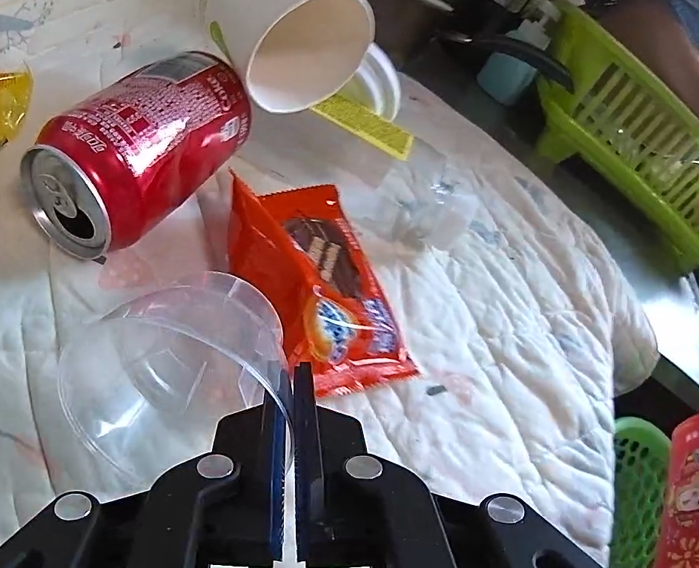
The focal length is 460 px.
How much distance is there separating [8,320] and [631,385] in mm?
556

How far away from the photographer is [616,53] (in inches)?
15.62

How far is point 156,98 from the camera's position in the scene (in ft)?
0.541

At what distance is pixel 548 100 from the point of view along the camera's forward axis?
48.1 centimetres

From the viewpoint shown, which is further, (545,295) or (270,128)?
(545,295)

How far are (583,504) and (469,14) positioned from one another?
63.5 centimetres

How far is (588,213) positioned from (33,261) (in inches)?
21.17

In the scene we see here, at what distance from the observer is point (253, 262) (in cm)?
19.3

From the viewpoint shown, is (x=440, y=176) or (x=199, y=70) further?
(x=440, y=176)

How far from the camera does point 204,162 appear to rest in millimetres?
195

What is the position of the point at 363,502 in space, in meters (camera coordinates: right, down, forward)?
(0.003, 0.040, 0.077)

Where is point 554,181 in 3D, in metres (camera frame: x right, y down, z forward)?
(0.244, -0.116, 0.490)

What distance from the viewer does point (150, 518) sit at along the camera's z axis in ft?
0.203

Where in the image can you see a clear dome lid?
(166, 360)

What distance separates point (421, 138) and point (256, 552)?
36.2cm

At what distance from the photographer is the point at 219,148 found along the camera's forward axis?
0.201 meters

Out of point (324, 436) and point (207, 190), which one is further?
point (207, 190)

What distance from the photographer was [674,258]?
57.4 cm
